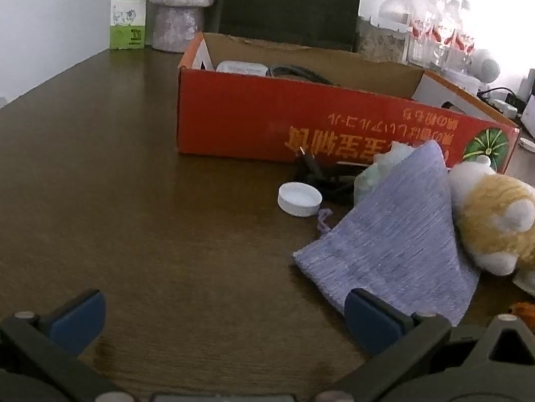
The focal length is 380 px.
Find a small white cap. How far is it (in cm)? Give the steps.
Location: (299, 199)
Opposite edges: (278, 196), (320, 203)
Apparent span = √((320 − 278)² + (203 − 196)²) = 43 px
Real span ≈ 2.9 cm
Distance from the camera = focal length × real span ÷ apparent span = 380 × 2.9 ÷ 43 = 25.6 cm
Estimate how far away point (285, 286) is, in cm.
19.4
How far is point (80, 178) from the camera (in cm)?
26.8
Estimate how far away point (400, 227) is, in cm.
19.8
